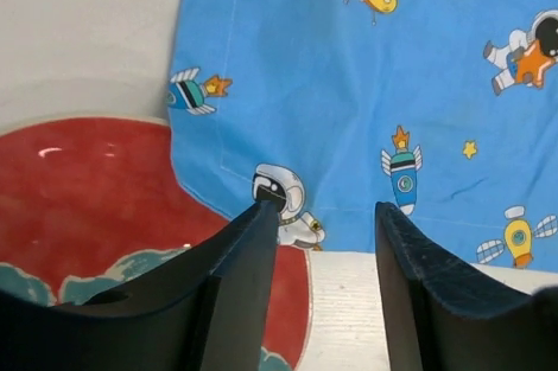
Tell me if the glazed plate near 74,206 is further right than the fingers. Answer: nope
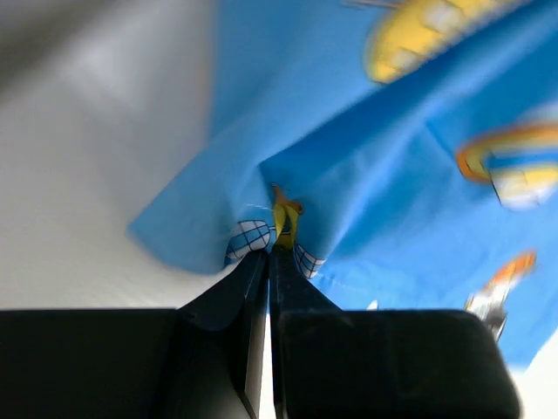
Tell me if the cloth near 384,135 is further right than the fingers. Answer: yep
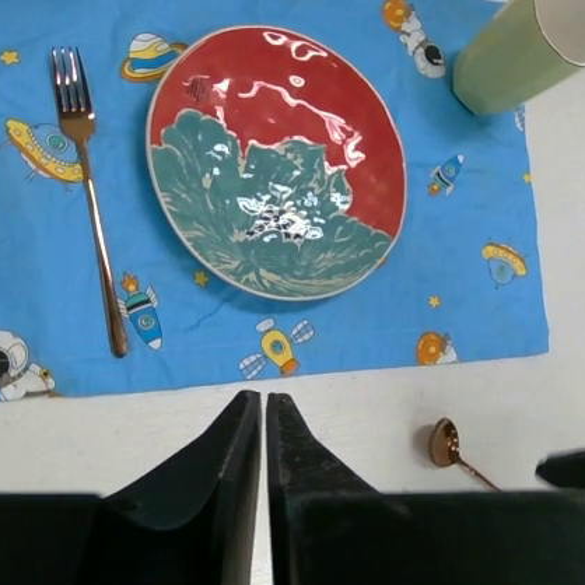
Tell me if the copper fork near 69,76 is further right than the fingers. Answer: nope
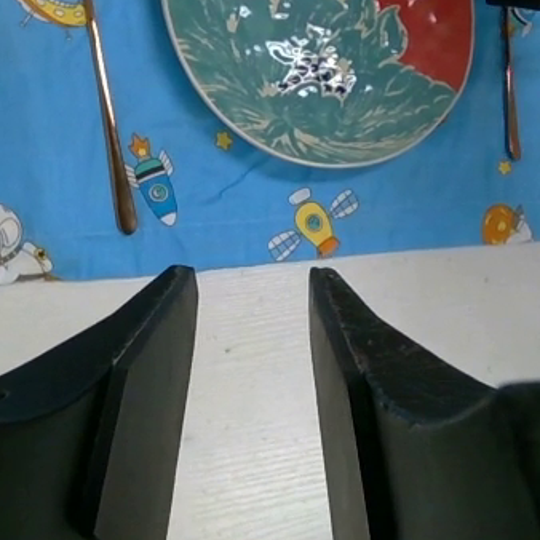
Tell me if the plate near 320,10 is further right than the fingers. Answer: yep
